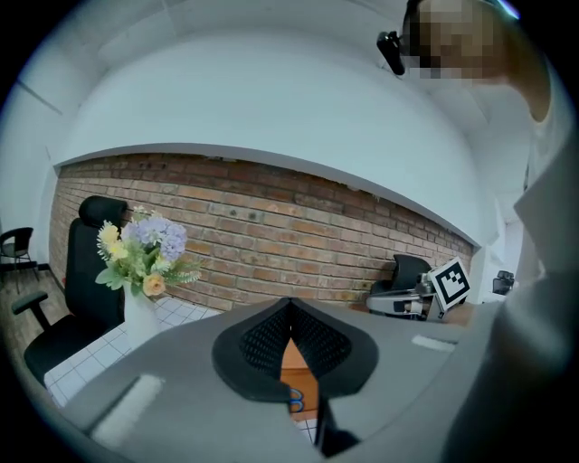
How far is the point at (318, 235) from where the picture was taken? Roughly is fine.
24 in
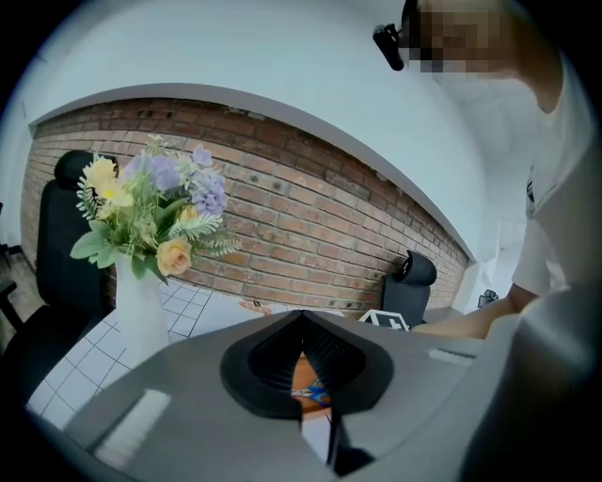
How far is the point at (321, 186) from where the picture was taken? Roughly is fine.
21 in
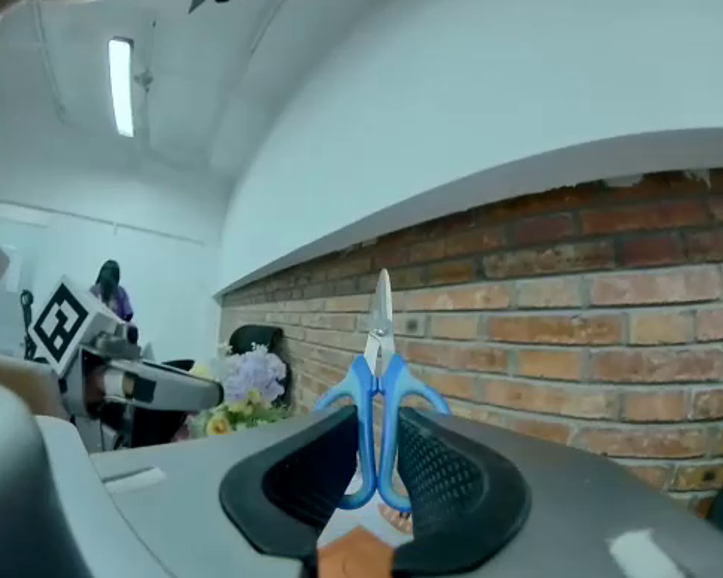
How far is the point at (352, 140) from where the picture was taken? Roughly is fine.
23 in
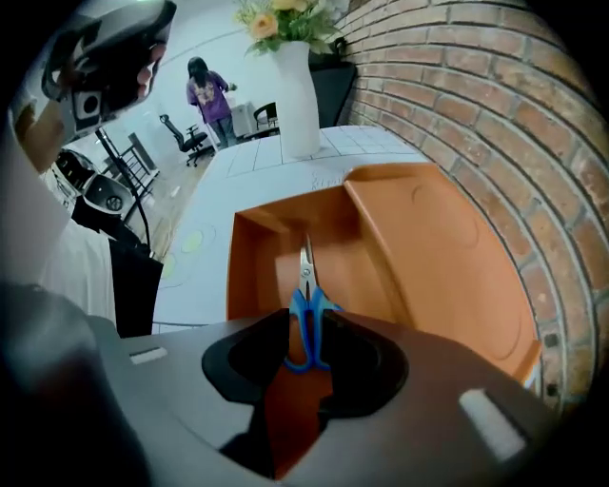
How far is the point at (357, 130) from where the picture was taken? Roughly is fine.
16 in
